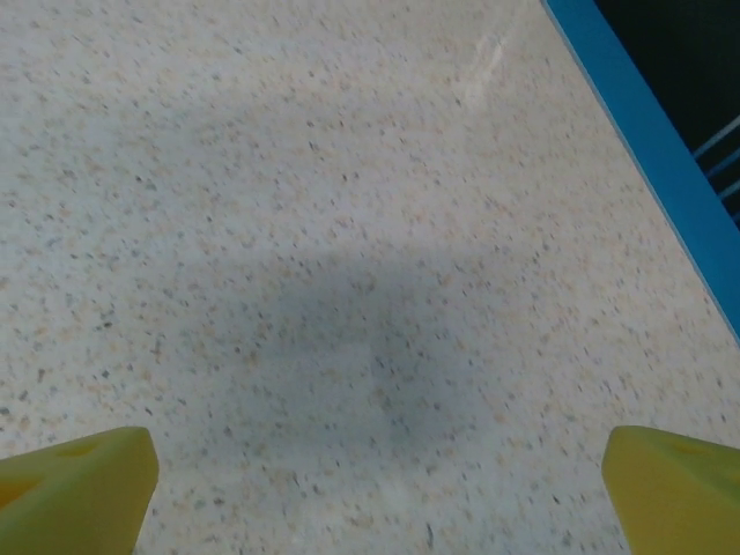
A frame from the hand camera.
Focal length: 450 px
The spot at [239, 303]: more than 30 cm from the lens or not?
No
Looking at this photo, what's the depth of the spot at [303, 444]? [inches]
It's roughly 7.0 in from the lens.
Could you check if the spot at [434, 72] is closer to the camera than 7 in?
No
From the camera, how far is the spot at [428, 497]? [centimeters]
I'd say 17.8 cm.
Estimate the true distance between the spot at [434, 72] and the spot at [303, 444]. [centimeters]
It comes to 24.1 cm.
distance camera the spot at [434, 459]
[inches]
Around 7.3 in.
